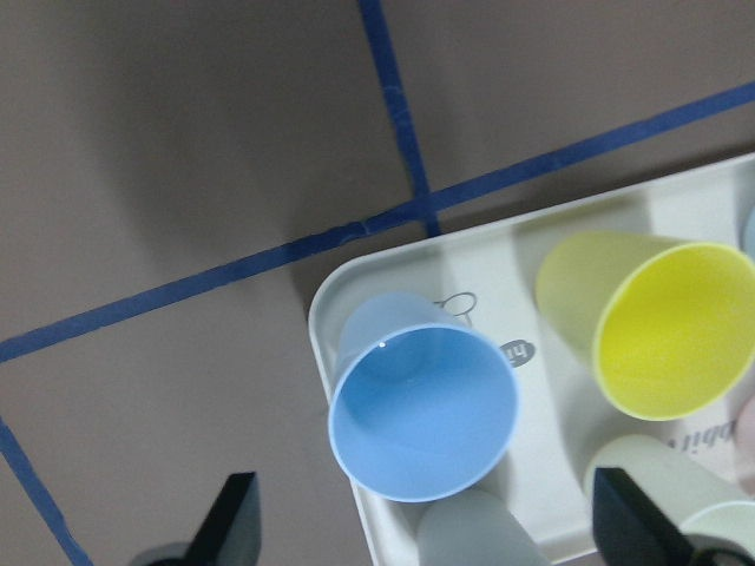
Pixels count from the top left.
Q1. How far is the fingertip position from the pale blue cup @ (426, 401), in centimetres? No need to be exact.
A1. 10cm

